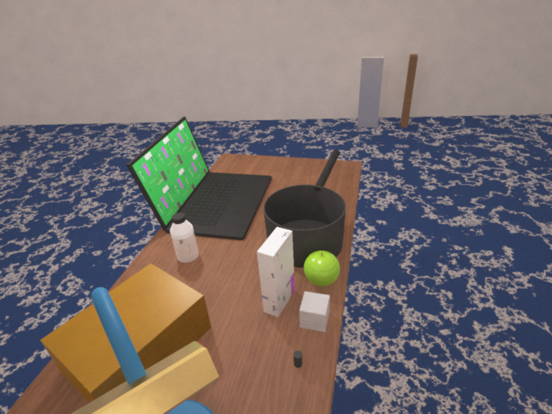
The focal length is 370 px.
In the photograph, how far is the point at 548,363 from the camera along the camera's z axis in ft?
4.777

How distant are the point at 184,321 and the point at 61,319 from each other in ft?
4.784

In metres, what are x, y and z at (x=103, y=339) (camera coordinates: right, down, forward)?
(-0.292, 0.225, 0.624)

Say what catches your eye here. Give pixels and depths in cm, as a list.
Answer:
- cap (297, 359): 64.9 cm
- box (148, 321): 65.1 cm
- laptop (195, 188): 119.0 cm

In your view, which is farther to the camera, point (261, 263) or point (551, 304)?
point (551, 304)

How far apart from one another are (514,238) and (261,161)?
162.1cm

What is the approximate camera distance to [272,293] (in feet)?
2.381

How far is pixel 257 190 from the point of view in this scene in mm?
1169

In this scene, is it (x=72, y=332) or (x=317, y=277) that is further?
(x=317, y=277)

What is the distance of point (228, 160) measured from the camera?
138.6 centimetres

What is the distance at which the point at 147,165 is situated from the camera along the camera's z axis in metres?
0.983

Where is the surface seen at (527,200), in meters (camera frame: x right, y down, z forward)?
(1.635, -0.043, 2.392)

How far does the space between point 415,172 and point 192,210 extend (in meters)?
2.142

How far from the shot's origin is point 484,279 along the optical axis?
184.6 centimetres

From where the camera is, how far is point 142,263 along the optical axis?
3.031 feet

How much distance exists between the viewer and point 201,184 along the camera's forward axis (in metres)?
1.220

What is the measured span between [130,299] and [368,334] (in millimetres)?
1205

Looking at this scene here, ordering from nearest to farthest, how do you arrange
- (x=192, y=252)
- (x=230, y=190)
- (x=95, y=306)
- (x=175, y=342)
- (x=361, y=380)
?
1. (x=95, y=306)
2. (x=175, y=342)
3. (x=192, y=252)
4. (x=230, y=190)
5. (x=361, y=380)
